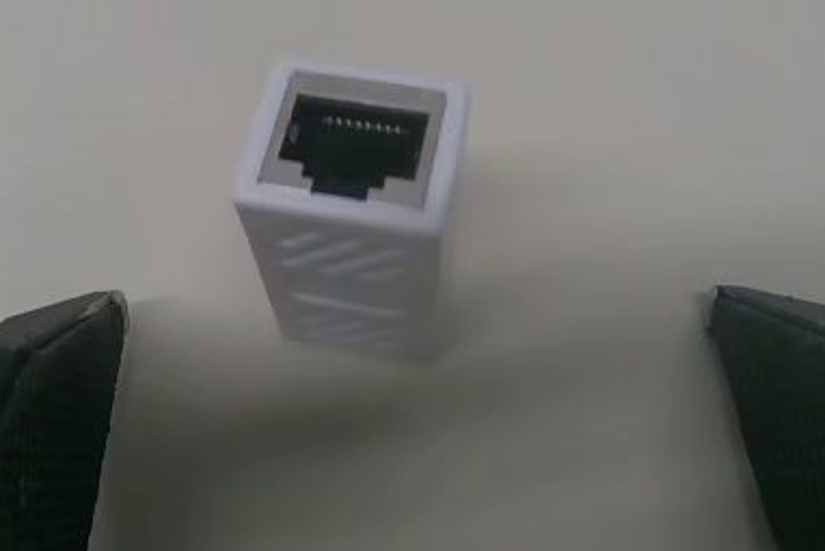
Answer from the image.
width of the white coupler: 1.9 centimeters
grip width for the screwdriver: not visible
